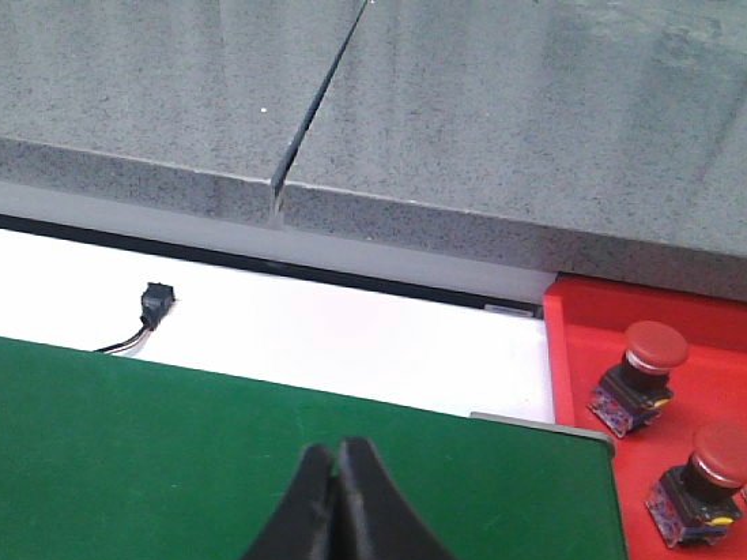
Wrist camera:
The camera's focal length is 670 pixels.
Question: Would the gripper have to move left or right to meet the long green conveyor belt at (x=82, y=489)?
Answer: left

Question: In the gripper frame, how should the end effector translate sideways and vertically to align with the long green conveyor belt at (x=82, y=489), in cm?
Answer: 12.3 centimeters to the left and 12.2 centimeters down

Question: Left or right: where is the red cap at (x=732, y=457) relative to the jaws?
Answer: right

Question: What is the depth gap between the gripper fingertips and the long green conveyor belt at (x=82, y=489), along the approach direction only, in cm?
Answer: ~17.4 centimeters

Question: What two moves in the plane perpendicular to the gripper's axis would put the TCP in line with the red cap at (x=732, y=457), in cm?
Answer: 20.6 centimeters to the right and 12.4 centimeters down

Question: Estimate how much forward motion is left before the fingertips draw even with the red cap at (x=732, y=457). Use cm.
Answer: ~20.8 centimeters

